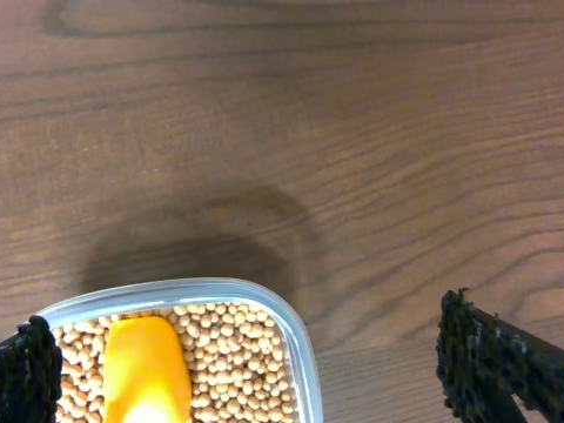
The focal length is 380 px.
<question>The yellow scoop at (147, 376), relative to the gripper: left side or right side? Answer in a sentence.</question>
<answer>From the hand's current position, the yellow scoop at (147, 376) is to the left.</answer>
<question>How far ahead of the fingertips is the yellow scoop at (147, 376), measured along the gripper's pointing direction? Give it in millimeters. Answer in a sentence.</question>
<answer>The gripper's remaining advance to be level with the yellow scoop at (147, 376) is 58mm.</answer>
